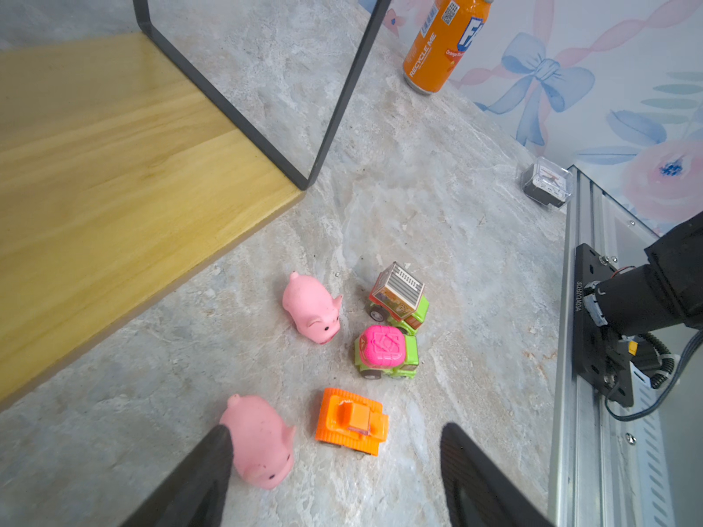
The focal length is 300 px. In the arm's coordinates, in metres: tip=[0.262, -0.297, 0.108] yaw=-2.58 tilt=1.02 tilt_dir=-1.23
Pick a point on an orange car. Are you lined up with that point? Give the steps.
Orange car: at (353, 421)
Where the gripper would land, going straight down: (285, 445)
Offset right in the image ≈ 0.036 m
Offset up in the image ≈ 0.010 m
Image right, in the arm's axes = (cos(yaw), sin(yaw)) = (cos(-2.58), sin(-2.58)) = (-0.846, -0.533)
Image up, in the arm's axes = (-sin(yaw), cos(yaw)) = (0.533, -0.846)
Move = offset right * image right + offset up * image up = 0.036 * (-0.846, -0.533) + 0.010 * (0.533, -0.846) = (-0.025, -0.028) m
New position = tip + move = (0.262, -0.297) + (-0.025, -0.028) = (0.237, -0.325) m
Length of the move = sqrt((-0.025)^2 + (-0.028)^2) = 0.038 m
Lined up (within 0.02 m)? 0.038 >= 0.02, so no
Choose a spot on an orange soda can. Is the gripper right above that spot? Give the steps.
Orange soda can: at (455, 19)
Where the gripper would land, going straight down: (285, 445)
Offset right in the image ≈ 0.160 m
Offset up in the image ≈ 0.417 m
Image right, in the arm's axes = (cos(yaw), sin(yaw)) = (cos(-2.58), sin(-2.58)) = (-0.846, -0.533)
Image up, in the arm's axes = (-sin(yaw), cos(yaw)) = (0.533, -0.846)
Move = offset right * image right + offset up * image up = 0.160 * (-0.846, -0.533) + 0.417 * (0.533, -0.846) = (0.087, -0.438) m
New position = tip + move = (0.262, -0.297) + (0.087, -0.438) = (0.349, -0.735) m
Length of the move = sqrt(0.087^2 + (-0.438)^2) = 0.447 m
Lined up (within 0.02 m)? 0.447 >= 0.02, so no
